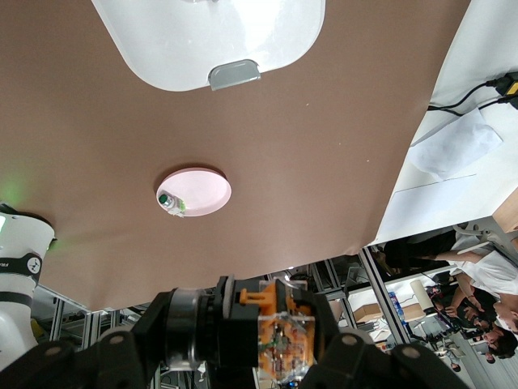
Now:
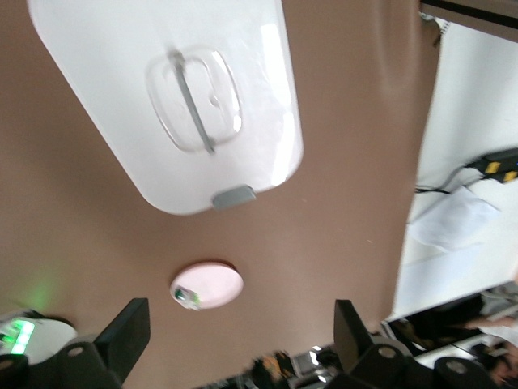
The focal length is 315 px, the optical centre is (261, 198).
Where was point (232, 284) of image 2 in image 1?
[220, 193]
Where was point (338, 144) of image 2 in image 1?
[356, 37]
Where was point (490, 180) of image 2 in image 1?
[505, 104]
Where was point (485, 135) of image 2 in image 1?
[515, 49]
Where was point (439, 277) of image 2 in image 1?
[425, 207]
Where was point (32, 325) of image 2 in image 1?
[4, 219]
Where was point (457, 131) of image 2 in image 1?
[490, 38]
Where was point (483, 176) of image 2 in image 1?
[500, 98]
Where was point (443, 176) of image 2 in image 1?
[460, 93]
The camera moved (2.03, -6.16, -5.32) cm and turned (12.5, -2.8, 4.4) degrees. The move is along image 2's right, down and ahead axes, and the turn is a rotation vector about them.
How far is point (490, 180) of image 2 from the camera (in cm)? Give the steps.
Match in image 1: (505, 104)
Lens distortion: small
With the camera's turn undone = (505, 104) rotated by (-12.5, 2.8, -4.4) degrees = (513, 155)
Shift in y = 155 - 180 = -25 px
Pixels from centre = 155 - 198 = -43 px
Depth = (focal length * move down - pixels from centre * move ahead) / shift = (315 * (-6.16) - (-43) * (-5.32)) / (-25) = (-1940.4 - 228.76) / (-25) = -2169.16 / (-25) = 86.8 cm
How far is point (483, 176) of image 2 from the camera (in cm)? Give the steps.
Match in image 1: (500, 98)
Lens distortion: small
With the camera's turn undone = (500, 98) rotated by (-12.5, 2.8, -4.4) degrees = (506, 149)
Shift in y = 149 - 176 = -27 px
Pixels from centre = 149 - 198 = -49 px
Depth = (focal length * move down - pixels from centre * move ahead) / shift = (315 * (-6.16) - (-49) * (-5.32)) / (-27) = (-1940.4 - 260.68) / (-27) = -2201.08 / (-27) = 81.5 cm
